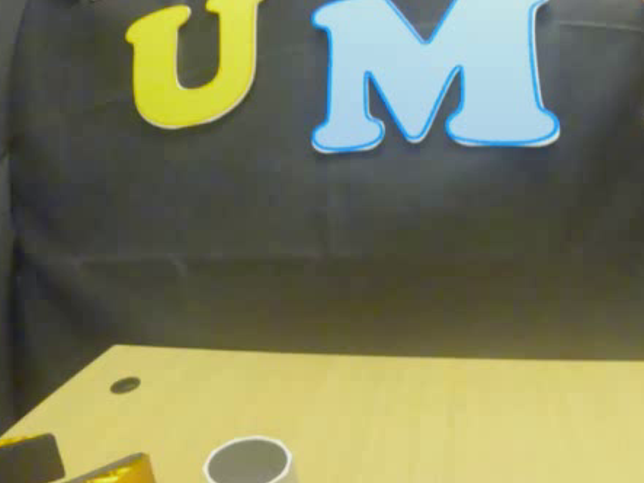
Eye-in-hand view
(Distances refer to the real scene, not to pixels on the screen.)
point 287,69 to point 28,252 dist: 0.779 m.
point 115,160 depth from viewpoint: 0.863 m.
point 287,69 camera distance: 0.722 m.
sensor-to-point 260,400 distance: 0.618 m.
farther object (point 564,323 | point 167,472): Point 564,323.
point 573,15 depth value: 0.538 m.
depth at point 28,252: 1.000 m.
